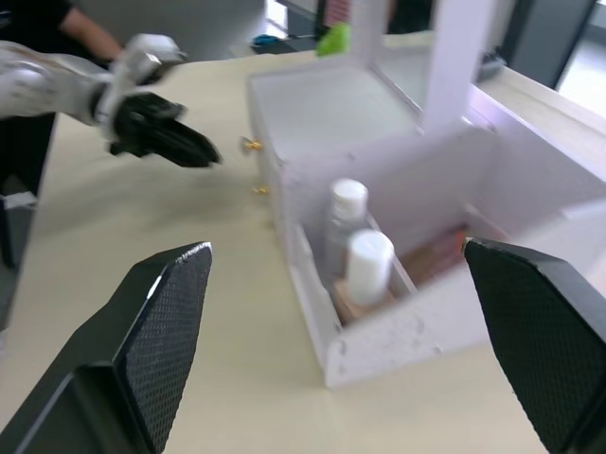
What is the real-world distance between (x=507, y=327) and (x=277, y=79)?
327mm

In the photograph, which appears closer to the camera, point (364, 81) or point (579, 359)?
point (579, 359)

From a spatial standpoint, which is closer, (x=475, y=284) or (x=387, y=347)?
(x=475, y=284)

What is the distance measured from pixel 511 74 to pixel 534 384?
0.74m

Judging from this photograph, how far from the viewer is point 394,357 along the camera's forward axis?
9.72 inches

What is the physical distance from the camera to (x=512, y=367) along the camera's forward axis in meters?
0.08

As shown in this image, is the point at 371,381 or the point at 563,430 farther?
the point at 371,381

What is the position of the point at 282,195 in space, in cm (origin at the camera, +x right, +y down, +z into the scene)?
(-1.6, -2.0, 26.3)

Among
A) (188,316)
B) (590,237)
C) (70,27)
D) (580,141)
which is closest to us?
(188,316)

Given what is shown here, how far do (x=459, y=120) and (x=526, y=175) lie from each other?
0.07m

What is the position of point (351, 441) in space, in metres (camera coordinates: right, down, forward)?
(0.030, 0.138, 0.233)

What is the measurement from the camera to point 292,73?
36.7cm

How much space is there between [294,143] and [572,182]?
7.55 inches

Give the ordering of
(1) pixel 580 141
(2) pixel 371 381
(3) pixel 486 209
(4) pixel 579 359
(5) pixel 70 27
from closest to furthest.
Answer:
(4) pixel 579 359, (2) pixel 371 381, (3) pixel 486 209, (1) pixel 580 141, (5) pixel 70 27

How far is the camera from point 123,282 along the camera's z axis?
0.07 metres

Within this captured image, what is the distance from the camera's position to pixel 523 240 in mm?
189

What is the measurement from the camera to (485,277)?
0.307ft

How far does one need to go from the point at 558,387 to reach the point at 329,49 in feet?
2.23

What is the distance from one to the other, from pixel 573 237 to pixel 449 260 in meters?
0.12

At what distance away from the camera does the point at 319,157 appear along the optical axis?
25.4 cm

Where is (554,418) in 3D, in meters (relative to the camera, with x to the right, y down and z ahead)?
(0.045, 0.036, 0.067)

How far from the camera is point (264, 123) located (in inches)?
11.86

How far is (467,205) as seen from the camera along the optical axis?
1.085ft
